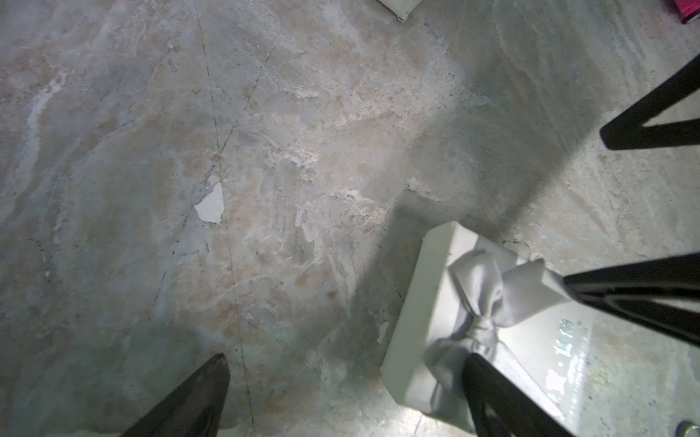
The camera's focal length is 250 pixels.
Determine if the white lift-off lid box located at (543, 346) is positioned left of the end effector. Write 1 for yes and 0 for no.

0

